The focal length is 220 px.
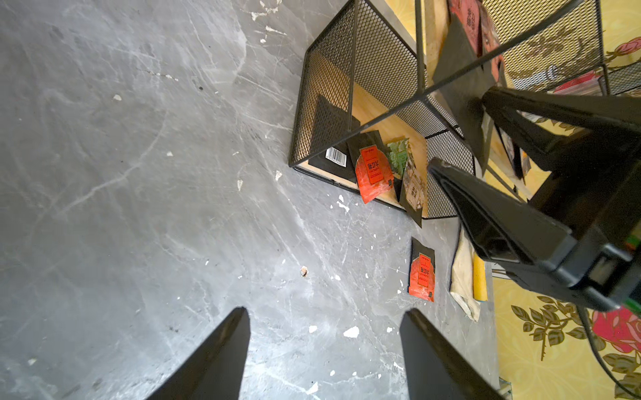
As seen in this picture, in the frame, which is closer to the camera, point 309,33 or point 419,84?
point 419,84

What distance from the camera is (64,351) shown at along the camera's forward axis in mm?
138

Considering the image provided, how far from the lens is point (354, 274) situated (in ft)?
0.980

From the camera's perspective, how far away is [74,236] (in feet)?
0.481

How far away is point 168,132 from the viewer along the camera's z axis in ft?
0.615

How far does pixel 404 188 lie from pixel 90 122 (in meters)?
0.364

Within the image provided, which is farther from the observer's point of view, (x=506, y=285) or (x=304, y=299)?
(x=506, y=285)

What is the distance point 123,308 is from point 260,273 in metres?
0.101

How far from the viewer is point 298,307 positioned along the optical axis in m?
0.240

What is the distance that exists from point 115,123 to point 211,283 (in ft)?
0.453

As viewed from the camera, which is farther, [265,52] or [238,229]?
[265,52]

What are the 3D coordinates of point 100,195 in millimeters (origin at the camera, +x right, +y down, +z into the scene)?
(-156, 1, 157)

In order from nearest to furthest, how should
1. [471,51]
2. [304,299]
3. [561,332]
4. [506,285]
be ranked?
[471,51]
[304,299]
[561,332]
[506,285]

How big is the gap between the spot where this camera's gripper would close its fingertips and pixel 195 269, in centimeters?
14.0

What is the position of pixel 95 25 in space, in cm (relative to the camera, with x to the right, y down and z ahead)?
(-17.1, -11.9, 16.8)

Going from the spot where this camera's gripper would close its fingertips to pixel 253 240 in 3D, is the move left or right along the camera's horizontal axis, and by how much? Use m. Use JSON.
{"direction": "left", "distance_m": 0.068}

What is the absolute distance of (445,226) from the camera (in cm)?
49.2

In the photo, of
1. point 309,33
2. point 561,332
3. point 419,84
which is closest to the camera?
point 419,84

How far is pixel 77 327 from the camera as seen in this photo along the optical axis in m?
0.142

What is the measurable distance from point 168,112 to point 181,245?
10.6 cm

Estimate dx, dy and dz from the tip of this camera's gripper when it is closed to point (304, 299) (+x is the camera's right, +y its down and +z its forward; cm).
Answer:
(-1.9, 5.9, 15.2)

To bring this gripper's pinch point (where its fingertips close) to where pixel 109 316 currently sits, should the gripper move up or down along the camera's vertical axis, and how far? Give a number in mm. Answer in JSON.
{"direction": "down", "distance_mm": 27}

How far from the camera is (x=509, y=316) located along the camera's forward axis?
2.085ft

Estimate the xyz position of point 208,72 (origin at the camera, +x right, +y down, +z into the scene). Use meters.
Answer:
(-0.110, -0.110, 0.216)

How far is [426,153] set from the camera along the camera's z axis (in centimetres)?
44.7

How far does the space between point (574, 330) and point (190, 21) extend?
3.072 ft

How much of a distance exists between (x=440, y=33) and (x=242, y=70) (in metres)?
0.188
